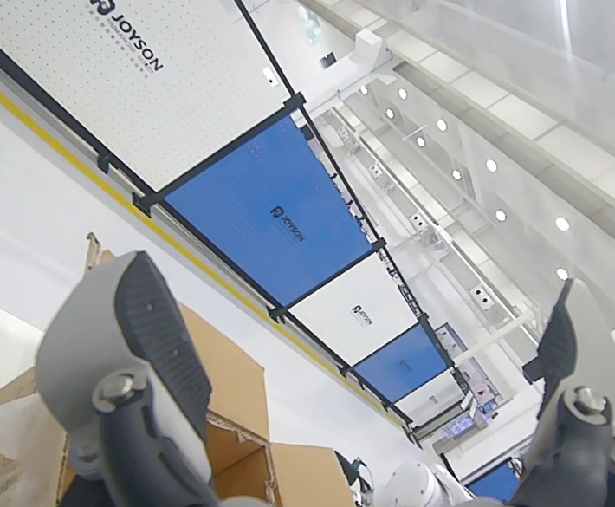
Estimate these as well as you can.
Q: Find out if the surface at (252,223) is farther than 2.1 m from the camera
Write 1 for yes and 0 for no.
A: 1
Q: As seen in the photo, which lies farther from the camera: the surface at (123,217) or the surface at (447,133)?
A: The surface at (447,133)
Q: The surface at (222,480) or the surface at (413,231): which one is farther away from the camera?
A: The surface at (413,231)
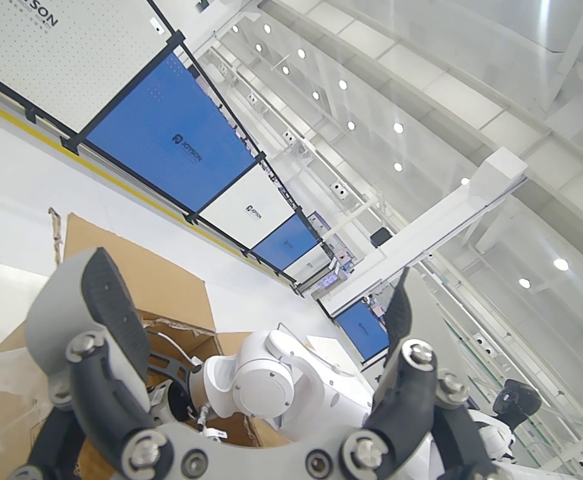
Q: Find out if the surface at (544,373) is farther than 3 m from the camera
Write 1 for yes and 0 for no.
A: 1
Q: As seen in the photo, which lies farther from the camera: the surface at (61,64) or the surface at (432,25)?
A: The surface at (432,25)
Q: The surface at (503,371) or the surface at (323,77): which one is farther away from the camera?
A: The surface at (323,77)
